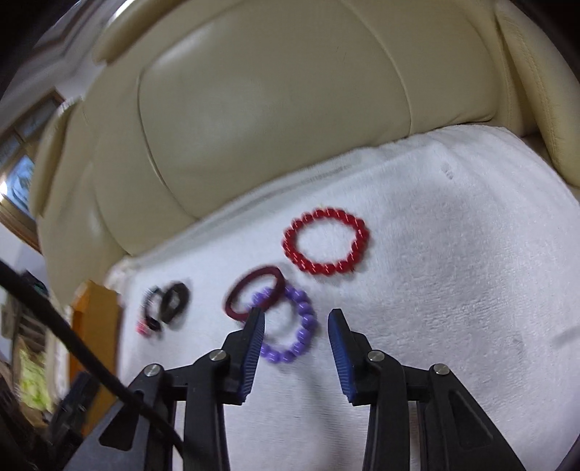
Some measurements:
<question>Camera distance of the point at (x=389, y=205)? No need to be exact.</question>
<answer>15 cm</answer>
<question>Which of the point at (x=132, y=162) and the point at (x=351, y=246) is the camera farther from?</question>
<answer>the point at (x=132, y=162)</answer>
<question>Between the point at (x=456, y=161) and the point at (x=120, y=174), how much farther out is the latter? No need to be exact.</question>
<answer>7 cm</answer>
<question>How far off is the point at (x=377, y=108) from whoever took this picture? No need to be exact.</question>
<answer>16 cm</answer>
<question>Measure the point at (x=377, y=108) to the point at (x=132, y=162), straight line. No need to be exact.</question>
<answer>27 cm</answer>
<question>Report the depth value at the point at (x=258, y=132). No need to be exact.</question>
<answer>18 cm</answer>
